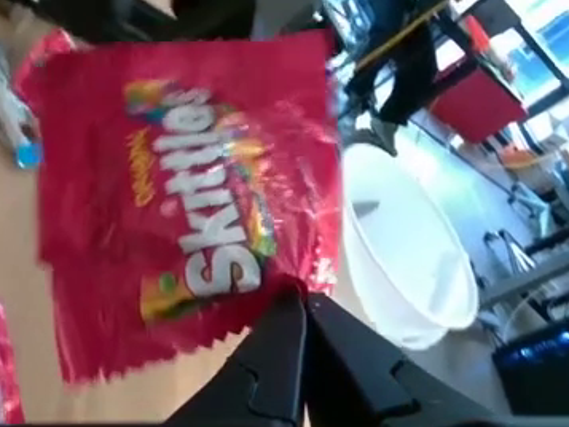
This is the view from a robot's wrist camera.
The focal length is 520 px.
between the surface at (427,198) and the surface at (469,252) which is further from camera
=> surface at (469,252)
What is the distance between the camera and the surface at (501,187) in cm? A rough figure will do.
=> 460
Let me know whether the surface at (308,69) is farther from the camera than 20 centimetres. Return a boolean.
=> false
I need to know which of the surface at (164,96) and the surface at (539,16) is farther from the camera.
=> surface at (539,16)
From where this photo was taken, how far away is the surface at (247,282) in cm? A rough figure will do.
=> 11
